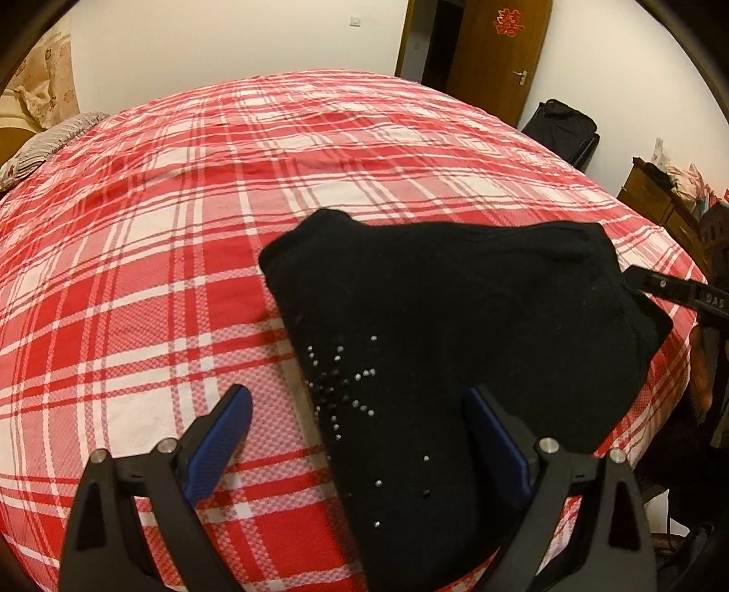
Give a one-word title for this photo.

Bedroom

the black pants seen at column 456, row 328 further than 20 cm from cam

No

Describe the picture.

A black garment with small shiny studs lies on a red and white plaid cover in a bedroom, with gripper fingers in the foreground.

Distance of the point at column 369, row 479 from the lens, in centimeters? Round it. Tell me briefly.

8 cm, roughly.

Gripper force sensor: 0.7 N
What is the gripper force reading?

The gripper force sensor reads 0.7 N.

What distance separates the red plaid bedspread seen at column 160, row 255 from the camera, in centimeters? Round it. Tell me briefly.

Close to 16 cm.

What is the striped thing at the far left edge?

Apparently a pillow

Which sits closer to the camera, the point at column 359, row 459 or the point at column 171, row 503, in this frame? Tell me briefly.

That's the point at column 171, row 503.

